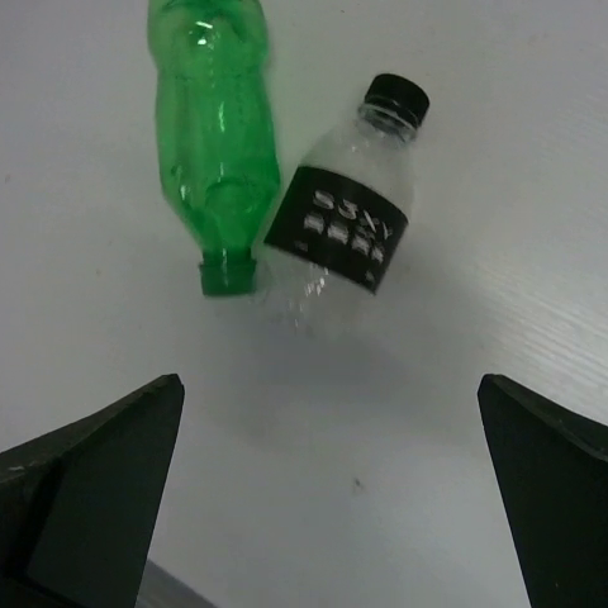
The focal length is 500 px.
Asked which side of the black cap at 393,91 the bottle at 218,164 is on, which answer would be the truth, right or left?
left
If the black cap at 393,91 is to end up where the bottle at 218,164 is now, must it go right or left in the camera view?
left
